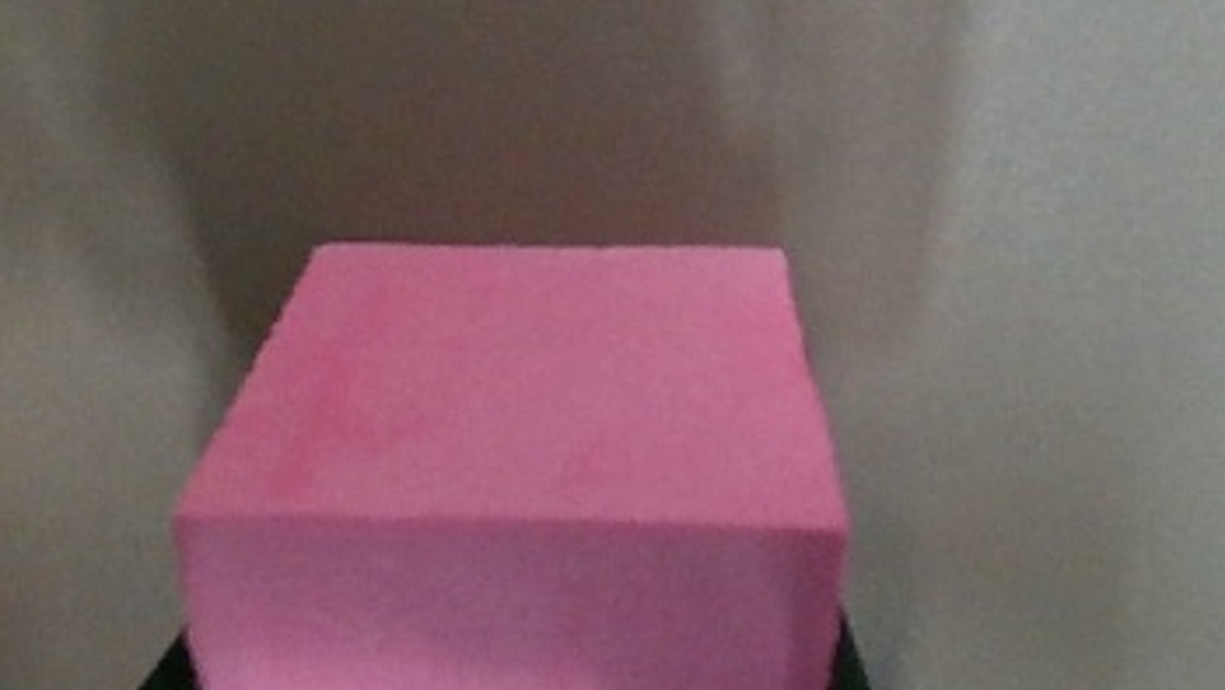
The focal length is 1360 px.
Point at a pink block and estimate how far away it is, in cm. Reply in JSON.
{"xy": [512, 509], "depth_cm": 11.4}
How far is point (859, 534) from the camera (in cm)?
18.5
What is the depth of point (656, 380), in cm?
13.5
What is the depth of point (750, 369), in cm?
13.7
